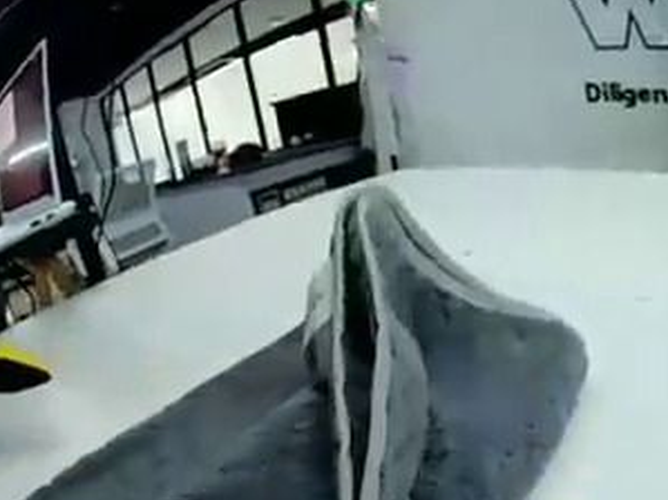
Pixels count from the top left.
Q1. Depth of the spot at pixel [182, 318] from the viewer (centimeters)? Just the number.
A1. 44

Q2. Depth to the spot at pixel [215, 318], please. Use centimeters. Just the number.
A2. 42

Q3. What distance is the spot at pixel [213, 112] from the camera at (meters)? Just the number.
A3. 4.93

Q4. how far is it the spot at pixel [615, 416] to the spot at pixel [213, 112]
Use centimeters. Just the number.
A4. 521

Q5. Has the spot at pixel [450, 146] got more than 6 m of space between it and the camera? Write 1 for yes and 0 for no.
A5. 0

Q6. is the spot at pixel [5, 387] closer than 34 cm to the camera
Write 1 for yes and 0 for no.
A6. 1

